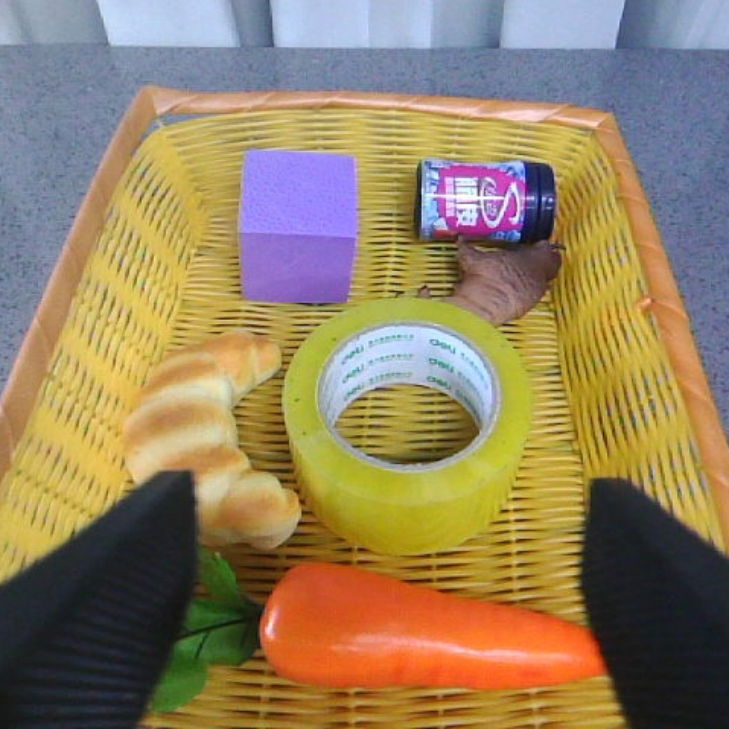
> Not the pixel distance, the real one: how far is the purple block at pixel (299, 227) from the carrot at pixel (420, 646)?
around 20.7 centimetres
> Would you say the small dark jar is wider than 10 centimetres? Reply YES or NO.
NO
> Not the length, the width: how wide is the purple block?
around 6.0 centimetres
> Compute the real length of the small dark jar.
around 8.0 centimetres
